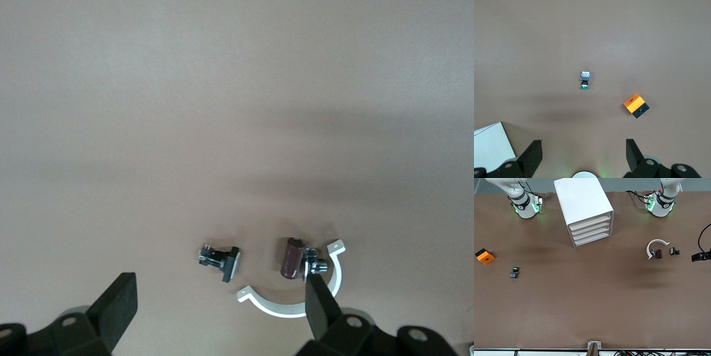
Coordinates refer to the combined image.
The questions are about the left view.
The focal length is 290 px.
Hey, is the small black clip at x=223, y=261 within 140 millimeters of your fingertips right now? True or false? False.
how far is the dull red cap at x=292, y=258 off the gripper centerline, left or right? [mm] Something like 94 millimeters right.
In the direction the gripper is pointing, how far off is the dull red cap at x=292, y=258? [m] Approx. 0.282 meters.
